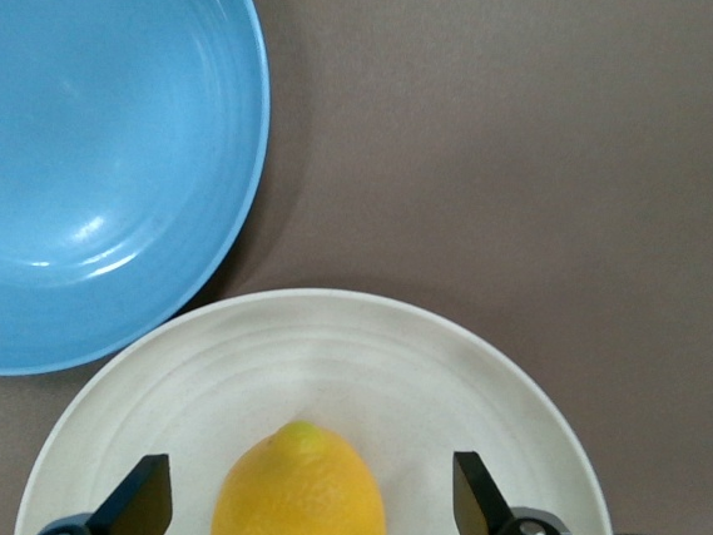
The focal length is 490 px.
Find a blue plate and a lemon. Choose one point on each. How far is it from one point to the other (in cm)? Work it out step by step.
Blue plate: pixel (105, 107), depth ≈ 19.0 cm
Lemon: pixel (300, 514), depth ≈ 14.5 cm
Difference in the image plane ≈ 16.1 cm
Depth difference = 19.0 - 14.5 = 4.5 cm
Distance = √(difference in the image plane² + depth difference²) = √(16.1² + 4.5²) = 16.7 cm
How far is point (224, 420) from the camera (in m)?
0.194
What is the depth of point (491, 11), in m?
0.197
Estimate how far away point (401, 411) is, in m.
0.193
